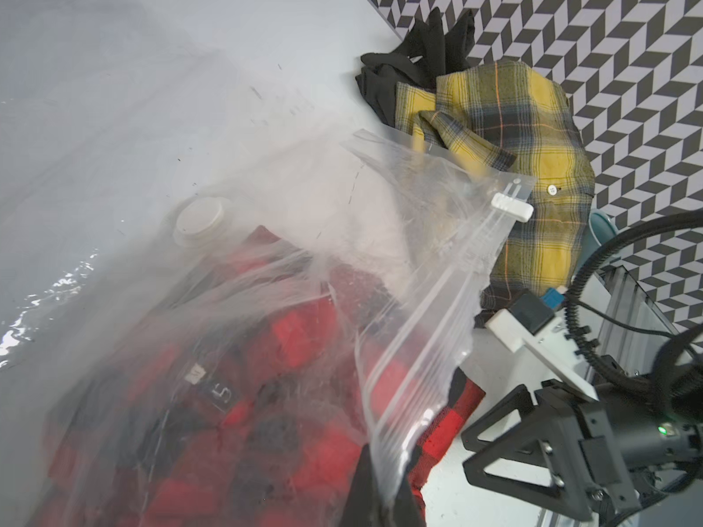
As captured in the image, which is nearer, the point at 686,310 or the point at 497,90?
the point at 497,90

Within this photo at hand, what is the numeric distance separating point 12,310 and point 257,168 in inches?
8.34

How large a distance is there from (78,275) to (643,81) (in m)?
0.685

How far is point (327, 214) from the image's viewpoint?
0.309 m

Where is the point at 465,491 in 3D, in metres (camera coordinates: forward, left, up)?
(0.279, -0.110, -0.206)

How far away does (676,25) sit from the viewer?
14.70 inches

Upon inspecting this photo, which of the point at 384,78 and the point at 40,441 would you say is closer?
the point at 40,441

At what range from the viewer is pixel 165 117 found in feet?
0.974

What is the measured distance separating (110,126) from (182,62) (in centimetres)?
10.7

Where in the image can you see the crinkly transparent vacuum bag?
(411, 196)

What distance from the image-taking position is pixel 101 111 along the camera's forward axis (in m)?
0.273

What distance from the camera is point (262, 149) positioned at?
1.062ft

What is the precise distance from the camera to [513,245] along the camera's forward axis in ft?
1.186

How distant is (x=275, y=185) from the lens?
1.009 feet

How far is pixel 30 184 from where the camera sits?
9.09 inches

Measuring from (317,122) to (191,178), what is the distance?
16.6 cm

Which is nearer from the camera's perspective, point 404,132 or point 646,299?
point 404,132

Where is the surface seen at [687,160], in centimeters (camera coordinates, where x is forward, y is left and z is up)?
(43.0, -48.5, 13.9)
